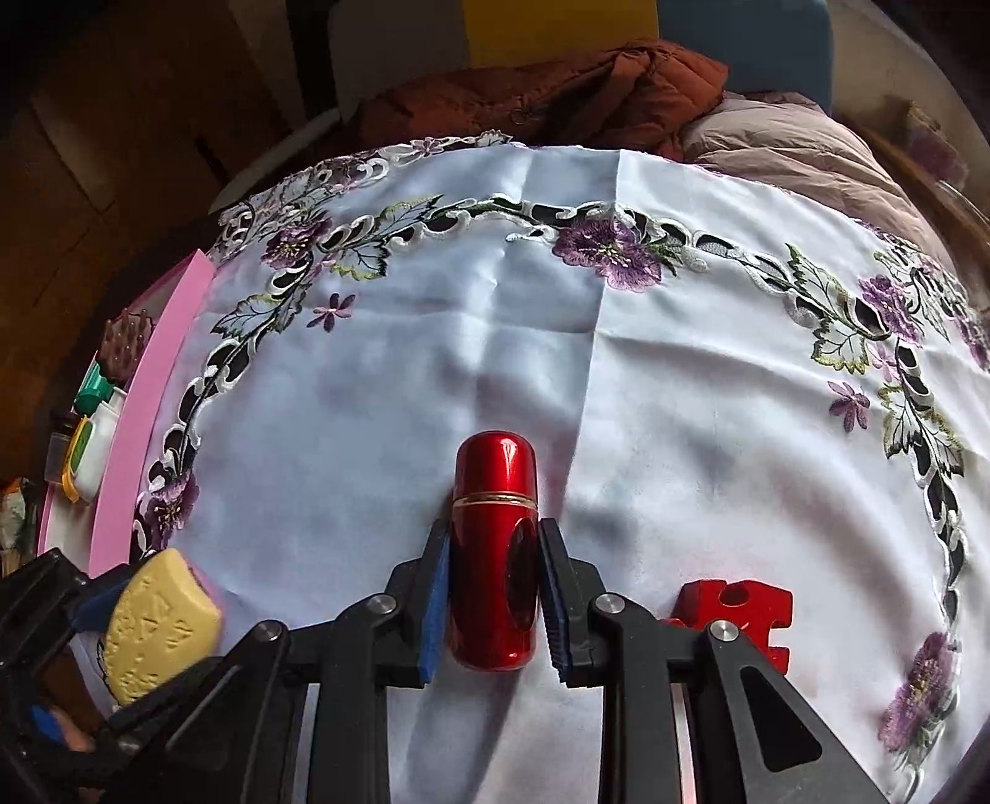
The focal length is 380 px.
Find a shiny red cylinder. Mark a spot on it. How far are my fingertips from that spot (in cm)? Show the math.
Where the fingertips would meet: at (495, 537), depth ≈ 12.9 cm
Shiny red cylinder: at (493, 548), depth ≈ 10.0 cm
Ahead = object depth − fingertip depth = 10.0 − 12.9 = -2.9 cm
Right of the fingertips ≈ -0.1 cm
Down from the fingertips ≈ -0.5 cm
Straight-line distance = √(ahead² + right² + down²) = √((-2.9)² + (-0.1)² + (-0.5)²) = 2.9 cm
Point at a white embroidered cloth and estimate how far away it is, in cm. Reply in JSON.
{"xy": [713, 359], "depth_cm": 13.8}
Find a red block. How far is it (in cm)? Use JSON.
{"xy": [754, 607], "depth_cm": 8.6}
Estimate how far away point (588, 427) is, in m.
0.133
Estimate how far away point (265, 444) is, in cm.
15.3
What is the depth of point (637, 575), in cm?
11.0
